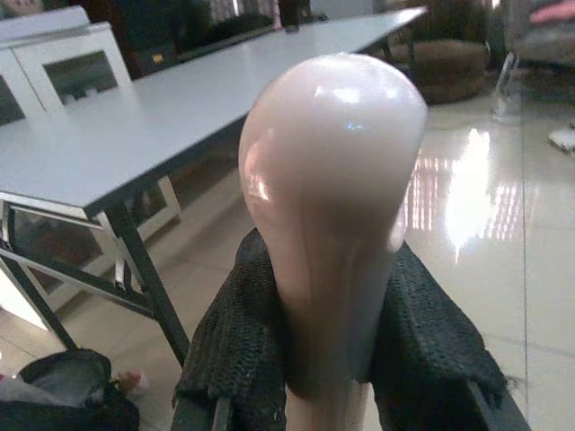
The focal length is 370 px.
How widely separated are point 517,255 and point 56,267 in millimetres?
1143

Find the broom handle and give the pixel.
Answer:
[331,180]

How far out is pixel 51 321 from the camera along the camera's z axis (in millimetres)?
910

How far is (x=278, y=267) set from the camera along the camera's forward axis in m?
0.06

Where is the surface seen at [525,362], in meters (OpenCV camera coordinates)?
(0.511, 0.317, 0.791)

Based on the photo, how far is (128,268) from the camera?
58.0 cm

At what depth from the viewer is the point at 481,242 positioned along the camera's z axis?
1112mm

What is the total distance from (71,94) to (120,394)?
34.19 inches

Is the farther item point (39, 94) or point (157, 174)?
point (39, 94)

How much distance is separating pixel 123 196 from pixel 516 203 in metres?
1.27

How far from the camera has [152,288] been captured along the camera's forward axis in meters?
0.51

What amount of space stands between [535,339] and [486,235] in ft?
1.26

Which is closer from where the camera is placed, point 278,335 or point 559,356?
point 278,335

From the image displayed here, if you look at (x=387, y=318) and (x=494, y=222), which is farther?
(x=494, y=222)

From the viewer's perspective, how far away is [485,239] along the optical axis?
44.23 inches

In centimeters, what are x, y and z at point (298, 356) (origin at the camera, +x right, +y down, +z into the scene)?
(0.2, 2.7, 7.0)

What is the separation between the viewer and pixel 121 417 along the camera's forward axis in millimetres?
776

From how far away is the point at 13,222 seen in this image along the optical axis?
793 millimetres
